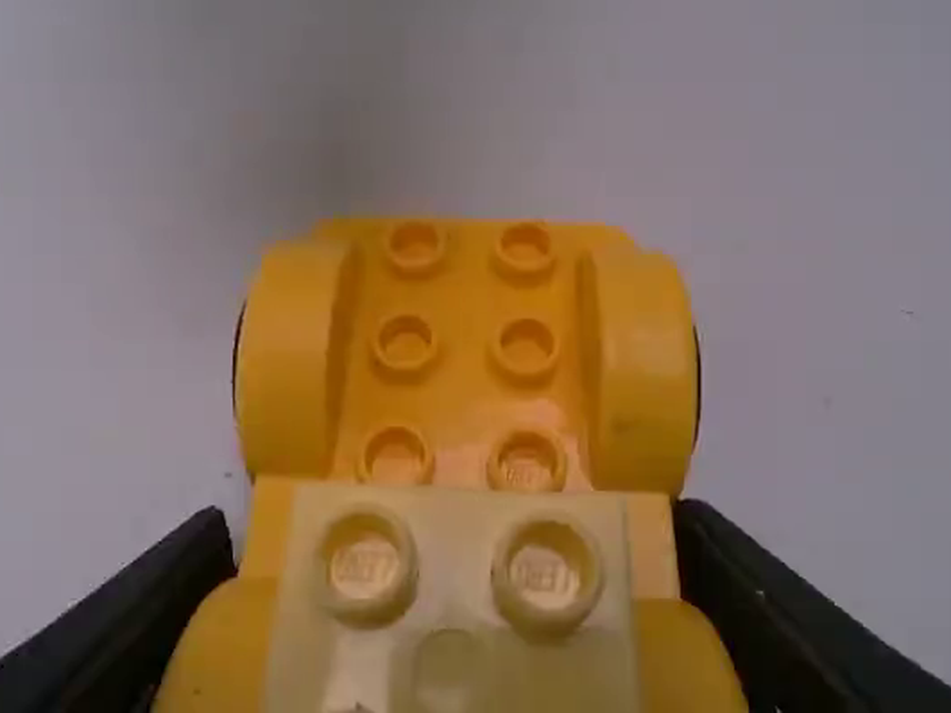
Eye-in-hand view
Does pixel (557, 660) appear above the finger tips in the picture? no
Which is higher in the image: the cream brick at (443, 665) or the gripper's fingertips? the gripper's fingertips
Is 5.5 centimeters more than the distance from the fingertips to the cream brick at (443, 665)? yes
